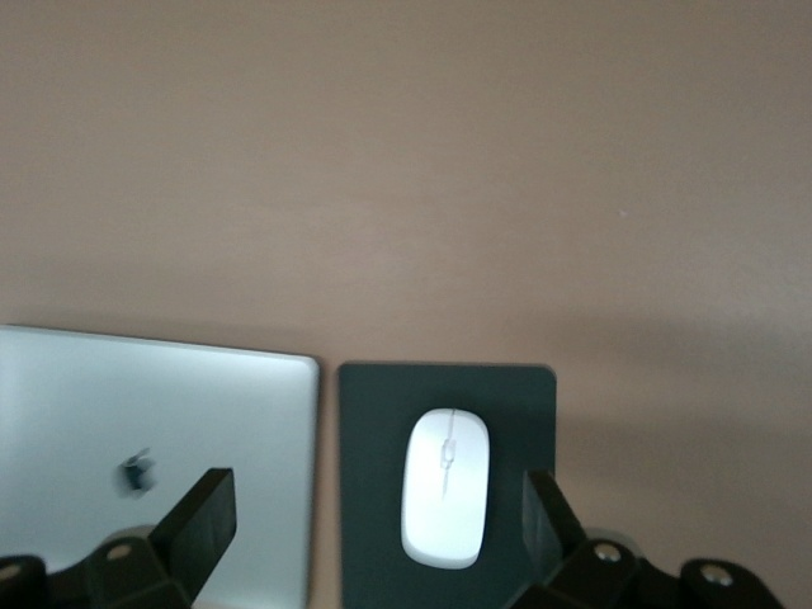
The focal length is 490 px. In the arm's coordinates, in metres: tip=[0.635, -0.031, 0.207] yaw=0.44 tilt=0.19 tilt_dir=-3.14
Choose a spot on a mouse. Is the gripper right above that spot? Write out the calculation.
Mouse: pixel (444, 504)
Going straight down, the gripper lands at: (443, 391)
Gap right in the image: about 0.001 m
Gap up in the image: about -0.078 m
Image right, in the arm's axes = (cos(yaw), sin(yaw)) = (cos(0.44), sin(0.44)) = (0.905, 0.426)
Image up, in the arm's axes = (-sin(yaw), cos(yaw)) = (-0.426, 0.905)
Move = gap right * image right + gap up * image up = 0.001 * (0.905, 0.426) + (-0.078) * (-0.426, 0.905) = (0.034, -0.070) m
Target = tip + move = (0.635, -0.031) + (0.034, -0.070) = (0.669, -0.101) m
Length of the move = sqrt(0.034^2 + (-0.070)^2) = 0.078 m
Lined up (within 0.02 m)? 0.078 >= 0.02, so no
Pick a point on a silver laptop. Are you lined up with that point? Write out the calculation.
Silver laptop: pixel (94, 405)
Going straight down, the gripper lands at: (443, 391)
Gap right in the image: about -0.292 m
Gap up in the image: about -0.015 m
Image right, in the arm's axes = (cos(yaw), sin(yaw)) = (cos(0.44), sin(0.44)) = (0.905, 0.426)
Image up, in the arm's axes = (-sin(yaw), cos(yaw)) = (-0.426, 0.905)
Move = gap right * image right + gap up * image up = -0.292 * (0.905, 0.426) + (-0.015) * (-0.426, 0.905) = (-0.258, -0.138) m
Target = tip + move = (0.635, -0.031) + (-0.258, -0.138) = (0.377, -0.169) m
Length of the move = sqrt((-0.258)^2 + (-0.138)^2) = 0.293 m
Lined up (within 0.02 m)? 0.293 >= 0.02, so no
